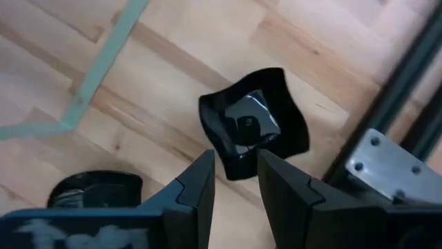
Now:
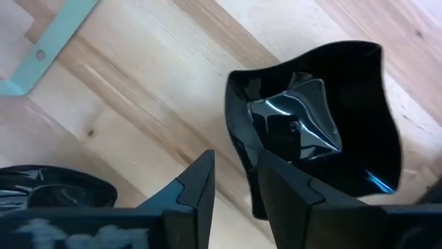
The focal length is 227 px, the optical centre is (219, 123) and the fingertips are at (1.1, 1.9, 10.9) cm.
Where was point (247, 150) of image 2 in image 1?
[224, 143]
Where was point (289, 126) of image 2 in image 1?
[245, 122]
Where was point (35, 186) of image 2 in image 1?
[85, 187]
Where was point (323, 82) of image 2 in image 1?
[261, 91]
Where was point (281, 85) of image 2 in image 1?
[234, 97]
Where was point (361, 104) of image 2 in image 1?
[284, 102]
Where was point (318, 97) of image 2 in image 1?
[261, 101]
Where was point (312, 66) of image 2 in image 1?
[252, 82]
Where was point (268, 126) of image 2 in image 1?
[237, 124]
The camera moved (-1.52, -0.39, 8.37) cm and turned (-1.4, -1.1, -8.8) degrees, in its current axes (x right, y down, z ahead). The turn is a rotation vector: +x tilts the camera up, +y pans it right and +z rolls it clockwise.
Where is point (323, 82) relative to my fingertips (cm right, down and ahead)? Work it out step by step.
Same point in image 1: (261, 91)
Lens distortion: small
Without the rotation = (261, 91) rotated by (1.4, 1.1, 8.8) degrees = (271, 92)
Parallax in x = 271 - 323 = -52 px
Pixels from centre = 271 - 219 = 52 px
Depth = (focal length × move right - pixels from centre × move ahead) / parallax = (227 × (-1.52) - 52 × 8.37) / (-52) = (-345.04 - 435.24) / (-52) = -780.28 / (-52) = 15.0 cm
Right of the camera = (x - centre x) × depth / focal length = (323 - 219) × 15.0 / 227 = 6.9 cm
Down from the camera = (y - centre y) × depth / focal length = (82 - 123) × 15.0 / 227 = -2.7 cm
From the fingertips = (right, down, depth) - fingertips = (6.9, -2.7, 15.0) - (1.1, 1.9, 10.9) = (5.8, -4.6, 4.1) cm
Between the fingers? no
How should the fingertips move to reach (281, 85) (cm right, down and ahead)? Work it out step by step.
Same point in image 1: (234, 97)
Lens distortion: small
Without the rotation = (234, 97) rotated by (1.4, 1.1, 8.8) degrees = (243, 94)
Parallax in x = 243 - 281 = -38 px
Pixels from centre = 243 - 219 = 24 px
Depth = (focal length × move right - pixels from centre × move ahead) / parallax = (227 × (-1.52) - 24 × 8.37) / (-38) = (-345.04 - 200.88) / (-38) = -545.92 / (-38) = 14.4 cm
Right of the camera = (x - centre x) × depth / focal length = (281 - 219) × 14.4 / 227 = 3.9 cm
Down from the camera = (y - centre y) × depth / focal length = (85 - 123) × 14.4 / 227 = -2.4 cm
From the fingertips = (right, down, depth) - fingertips = (3.9, -2.4, 14.4) - (1.1, 1.9, 10.9) = (2.8, -4.3, 3.5) cm
Between the fingers? no
